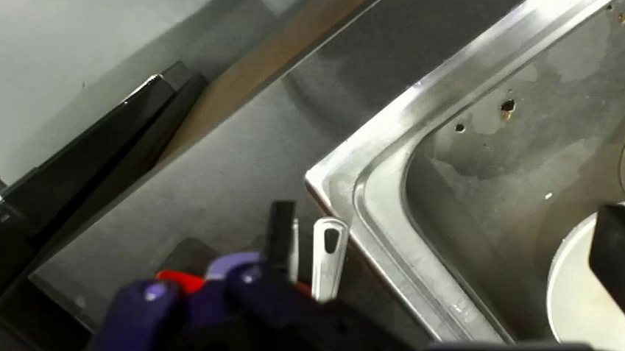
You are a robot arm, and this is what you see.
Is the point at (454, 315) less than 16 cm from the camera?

No

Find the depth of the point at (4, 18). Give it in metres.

1.17 m

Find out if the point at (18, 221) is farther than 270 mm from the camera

Yes

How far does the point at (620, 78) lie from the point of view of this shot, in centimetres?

48 cm

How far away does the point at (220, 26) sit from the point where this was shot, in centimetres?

119 cm

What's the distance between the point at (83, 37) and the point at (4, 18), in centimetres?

16 cm

